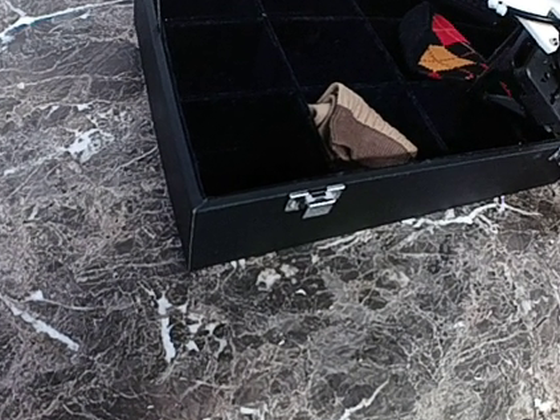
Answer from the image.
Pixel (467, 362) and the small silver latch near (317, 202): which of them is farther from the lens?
pixel (467, 362)
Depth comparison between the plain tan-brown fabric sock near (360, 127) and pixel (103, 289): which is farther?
The plain tan-brown fabric sock near (360, 127) is further.
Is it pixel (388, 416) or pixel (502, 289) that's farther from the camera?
Pixel (502, 289) is the more distant one.
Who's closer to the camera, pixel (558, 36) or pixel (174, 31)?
pixel (558, 36)
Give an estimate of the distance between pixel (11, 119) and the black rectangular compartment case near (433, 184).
About 30.4 cm.
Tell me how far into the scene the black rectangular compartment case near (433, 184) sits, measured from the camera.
Looks like 27.9 cm.
